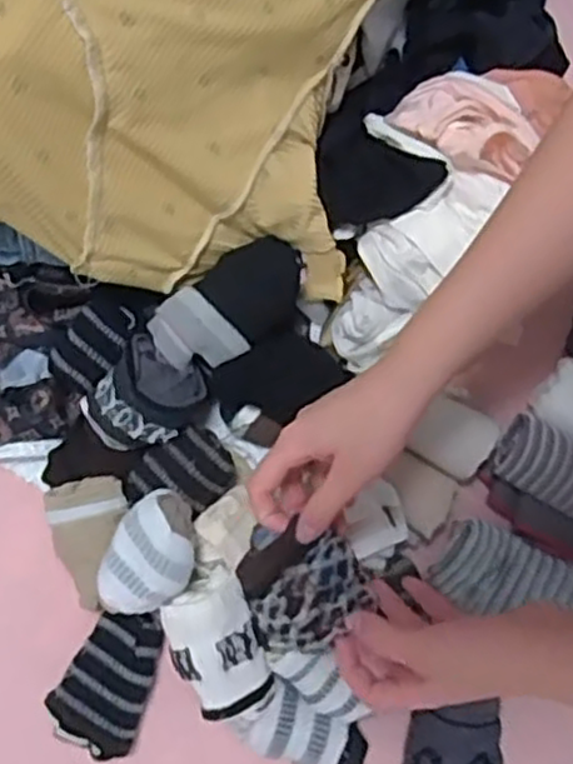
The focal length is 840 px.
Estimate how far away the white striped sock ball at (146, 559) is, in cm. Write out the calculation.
Edge pixels: (173, 491), (116, 613)
Actual size ≈ 8.9 cm
Size in the image = √((173 − 116)² + (613 − 491)²) = 135 px
Distance from the camera = focal length × actual size ÷ size in the image = 840 × 8.9 ÷ 135 = 55.4 cm
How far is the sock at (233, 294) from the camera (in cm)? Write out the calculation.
Edge pixels: (155, 349), (300, 256)
Actual size ≈ 12.2 cm
Size in the image = √((300 − 155)² + (349 − 256)²) = 172 px
Distance from the camera = focal length × actual size ÷ size in the image = 840 × 12.2 ÷ 172 = 59.6 cm
